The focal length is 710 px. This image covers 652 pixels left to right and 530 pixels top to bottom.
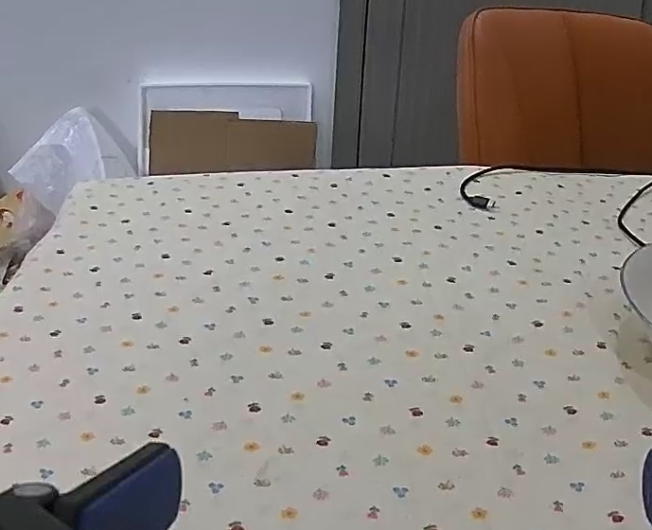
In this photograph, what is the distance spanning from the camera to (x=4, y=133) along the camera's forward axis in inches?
73.25

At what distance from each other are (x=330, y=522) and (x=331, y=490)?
0.069 feet

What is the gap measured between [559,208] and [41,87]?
1616mm

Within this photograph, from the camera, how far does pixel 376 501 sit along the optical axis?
1.053ft

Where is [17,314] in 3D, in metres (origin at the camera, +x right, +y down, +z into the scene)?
(-0.216, 0.033, 0.456)

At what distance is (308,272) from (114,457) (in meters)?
0.223

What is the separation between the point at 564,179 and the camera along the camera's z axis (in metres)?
0.712

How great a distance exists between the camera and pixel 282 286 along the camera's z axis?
501mm

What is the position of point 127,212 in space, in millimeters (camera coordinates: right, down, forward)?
(-178, -47, 610)

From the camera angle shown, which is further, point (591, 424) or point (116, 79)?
point (116, 79)

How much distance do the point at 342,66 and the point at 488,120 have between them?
114.3 cm

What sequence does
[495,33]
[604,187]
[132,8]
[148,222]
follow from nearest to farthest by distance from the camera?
[148,222] < [604,187] < [495,33] < [132,8]

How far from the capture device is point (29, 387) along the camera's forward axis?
1.277ft

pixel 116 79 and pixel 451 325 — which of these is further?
pixel 116 79

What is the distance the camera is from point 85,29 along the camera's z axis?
175.3 cm

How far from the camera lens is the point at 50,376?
401mm

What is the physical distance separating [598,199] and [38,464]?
56.5 cm

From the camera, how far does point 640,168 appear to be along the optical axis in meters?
0.910

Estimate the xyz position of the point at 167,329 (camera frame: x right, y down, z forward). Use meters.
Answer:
(-0.103, 0.041, 0.449)

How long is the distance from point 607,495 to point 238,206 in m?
0.411

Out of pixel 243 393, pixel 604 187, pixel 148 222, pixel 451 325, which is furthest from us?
pixel 604 187

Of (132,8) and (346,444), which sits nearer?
(346,444)

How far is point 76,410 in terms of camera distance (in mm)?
375
